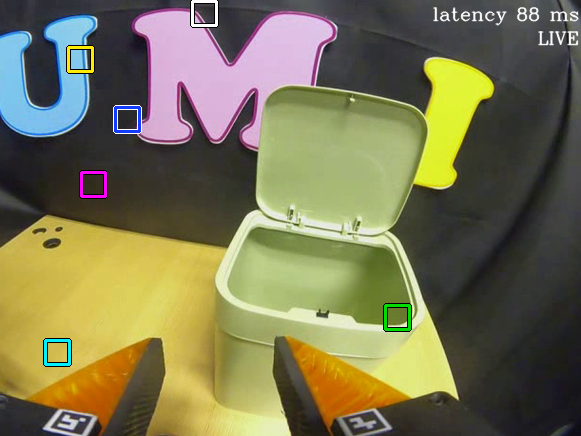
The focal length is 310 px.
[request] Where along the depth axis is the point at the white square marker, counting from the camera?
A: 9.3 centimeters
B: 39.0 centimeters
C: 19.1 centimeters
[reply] B
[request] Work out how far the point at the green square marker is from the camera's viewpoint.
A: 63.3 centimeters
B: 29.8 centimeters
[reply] B
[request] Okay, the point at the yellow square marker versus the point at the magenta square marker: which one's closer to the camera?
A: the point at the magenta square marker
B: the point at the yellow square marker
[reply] B
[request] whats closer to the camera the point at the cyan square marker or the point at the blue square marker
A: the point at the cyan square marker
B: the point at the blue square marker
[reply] A
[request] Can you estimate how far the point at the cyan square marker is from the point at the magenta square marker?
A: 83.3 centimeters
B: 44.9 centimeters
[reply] B
